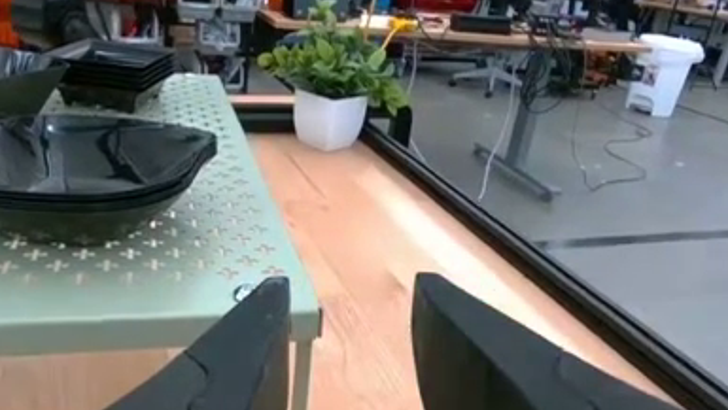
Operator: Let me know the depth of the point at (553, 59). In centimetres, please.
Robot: Depth: 311.5 centimetres.
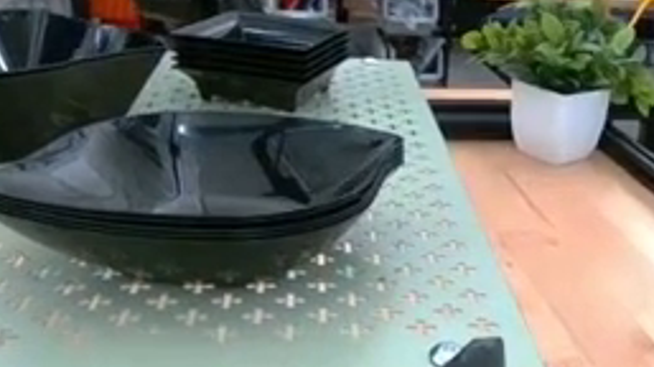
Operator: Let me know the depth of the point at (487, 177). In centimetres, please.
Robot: Depth: 71.6 centimetres.
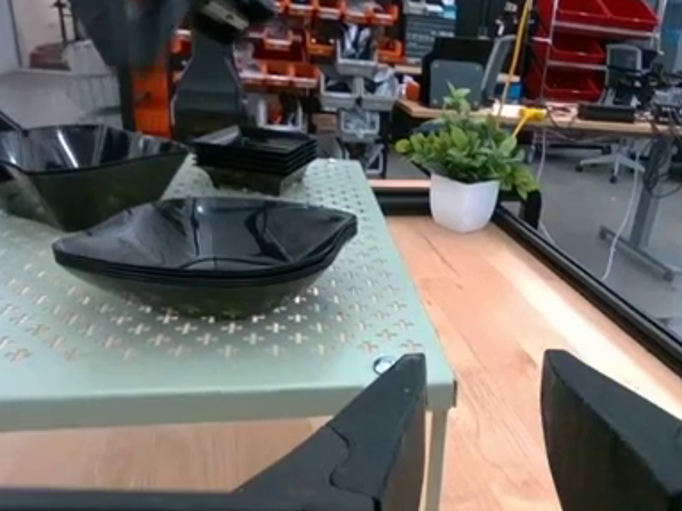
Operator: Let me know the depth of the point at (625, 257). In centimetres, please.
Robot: Depth: 304.0 centimetres.
